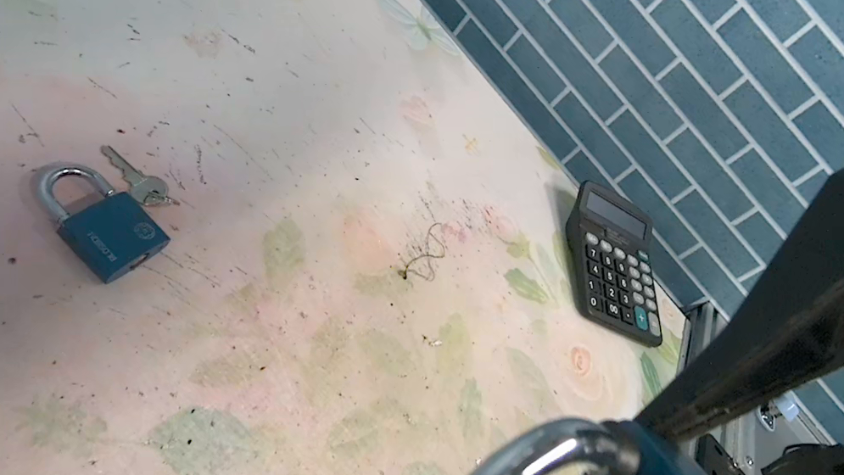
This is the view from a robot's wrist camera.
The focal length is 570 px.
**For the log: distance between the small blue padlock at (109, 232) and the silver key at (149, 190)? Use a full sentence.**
Taking depth into account, the small blue padlock at (109, 232) and the silver key at (149, 190) are 1.7 in apart.

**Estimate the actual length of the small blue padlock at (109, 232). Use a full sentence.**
From one end to the other, the small blue padlock at (109, 232) is roughly 2.8 in.

